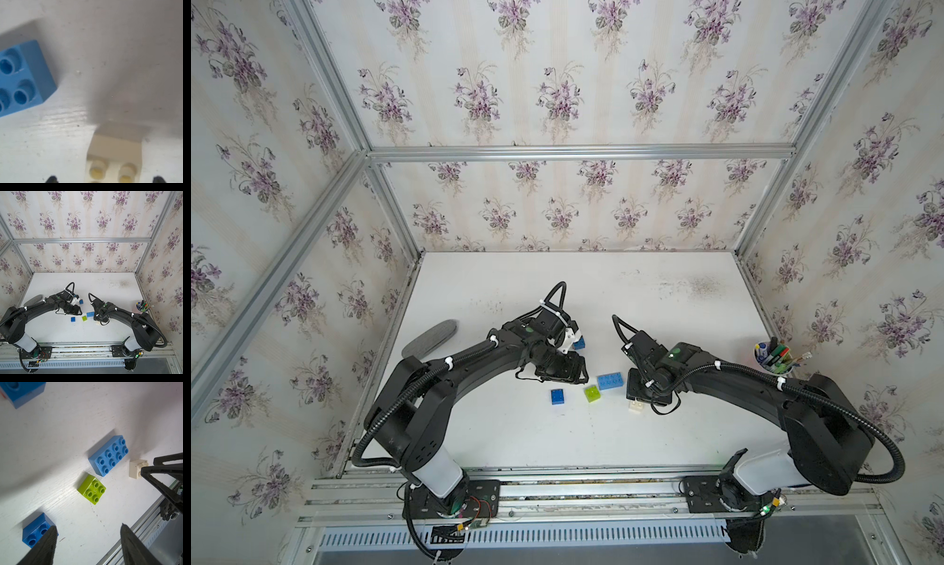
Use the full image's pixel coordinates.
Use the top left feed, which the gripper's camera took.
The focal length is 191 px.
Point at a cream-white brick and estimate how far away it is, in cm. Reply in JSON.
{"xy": [113, 151], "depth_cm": 11.4}
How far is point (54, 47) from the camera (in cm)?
11.3
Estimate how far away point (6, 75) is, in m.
0.097
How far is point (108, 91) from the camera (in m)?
0.117
